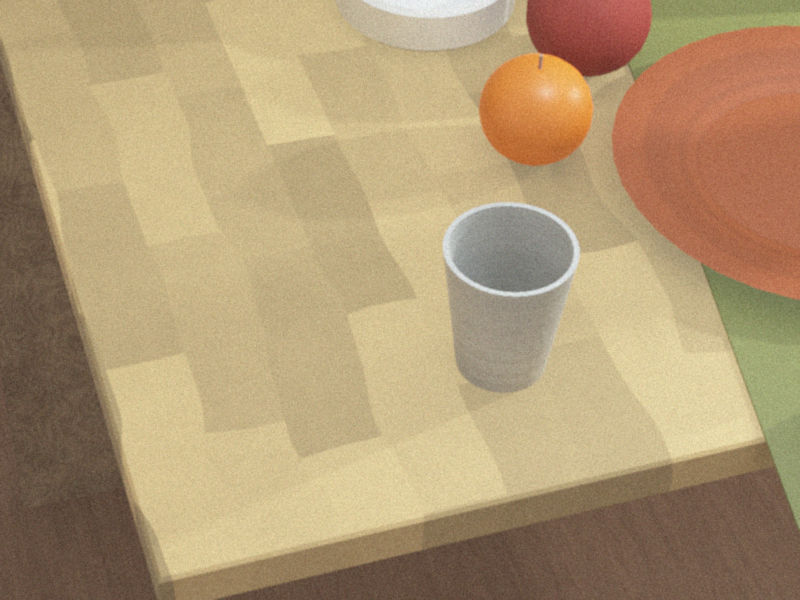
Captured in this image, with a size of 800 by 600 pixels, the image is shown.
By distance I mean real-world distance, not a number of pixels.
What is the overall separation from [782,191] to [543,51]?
0.182 m

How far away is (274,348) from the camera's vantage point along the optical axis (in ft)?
3.783

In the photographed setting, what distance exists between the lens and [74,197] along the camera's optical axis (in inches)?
48.78

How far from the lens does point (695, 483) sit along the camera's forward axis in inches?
44.22

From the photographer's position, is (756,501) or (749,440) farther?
(756,501)

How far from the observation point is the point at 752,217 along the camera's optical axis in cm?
123.6

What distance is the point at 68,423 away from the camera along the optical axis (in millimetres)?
2158

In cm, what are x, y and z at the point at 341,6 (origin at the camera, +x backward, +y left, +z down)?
(-136.8, 4.0, -19.9)

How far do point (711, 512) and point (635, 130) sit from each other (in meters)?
1.059

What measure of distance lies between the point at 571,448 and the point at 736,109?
1.032 ft

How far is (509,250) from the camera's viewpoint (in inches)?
44.61

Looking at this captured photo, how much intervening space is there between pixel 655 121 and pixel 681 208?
8.2 centimetres

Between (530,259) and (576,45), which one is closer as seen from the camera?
(530,259)

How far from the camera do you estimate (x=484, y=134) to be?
1293mm

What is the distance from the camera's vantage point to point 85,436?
85.85 inches

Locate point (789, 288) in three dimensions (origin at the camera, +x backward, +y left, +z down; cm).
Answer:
(-117.6, -22.7, -0.7)

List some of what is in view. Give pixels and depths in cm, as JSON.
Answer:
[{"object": "cup", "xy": [507, 260], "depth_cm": 113.7}]
